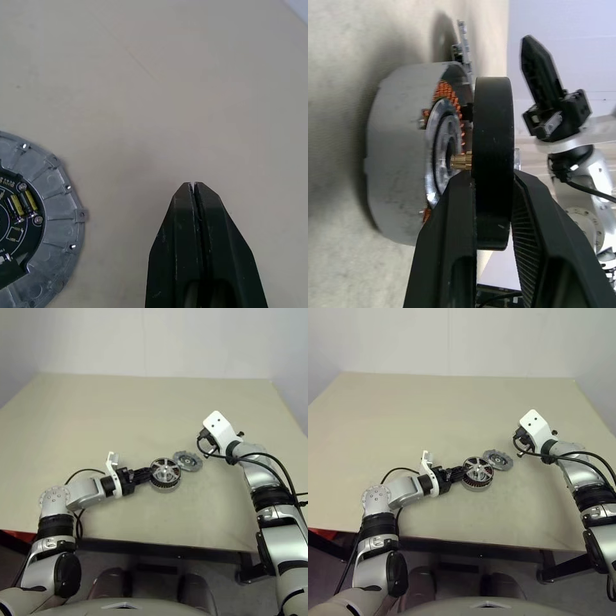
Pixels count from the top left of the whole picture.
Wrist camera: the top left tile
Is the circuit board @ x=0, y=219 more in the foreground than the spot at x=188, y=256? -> nope
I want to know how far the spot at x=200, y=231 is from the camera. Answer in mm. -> Maybe 71 millimeters.
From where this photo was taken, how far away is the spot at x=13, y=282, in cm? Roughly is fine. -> Roughly 10 centimeters.
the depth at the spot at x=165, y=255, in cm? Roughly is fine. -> Around 6 centimeters.
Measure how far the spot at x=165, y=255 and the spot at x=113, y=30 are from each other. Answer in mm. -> Around 182 millimeters, point to point.
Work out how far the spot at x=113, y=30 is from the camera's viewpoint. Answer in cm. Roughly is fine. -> The spot at x=113, y=30 sits about 19 centimeters away.
